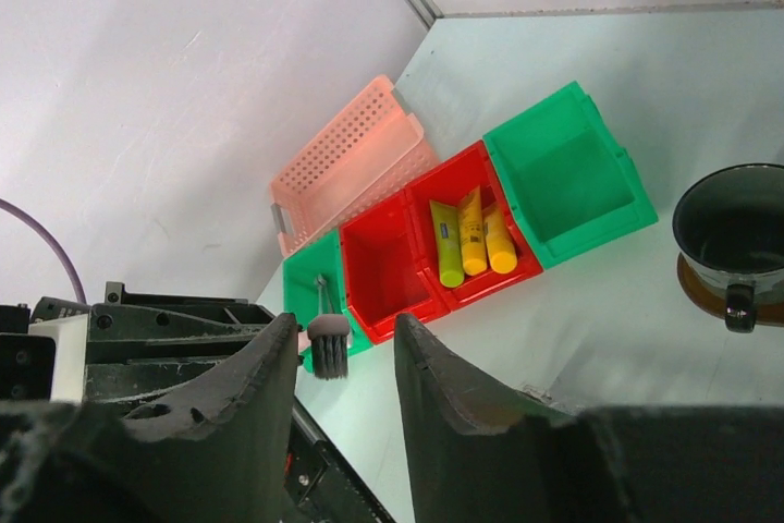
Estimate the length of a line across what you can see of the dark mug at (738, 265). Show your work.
Actual span ≈ 12.7 cm
Edge pixels: (738, 166), (738, 331)
Span in pixels = 331 - 166 = 165 px
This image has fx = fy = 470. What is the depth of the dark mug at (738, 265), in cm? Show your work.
Depth = focal length · actual span / span in pixels = 470 · 12.7 / 165 = 36.2 cm
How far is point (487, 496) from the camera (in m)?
0.059
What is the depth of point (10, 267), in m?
0.724
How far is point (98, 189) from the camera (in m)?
0.739
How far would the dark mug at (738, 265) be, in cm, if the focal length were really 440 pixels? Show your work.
Depth = focal length · actual span / span in pixels = 440 · 12.7 / 165 = 33.9 cm
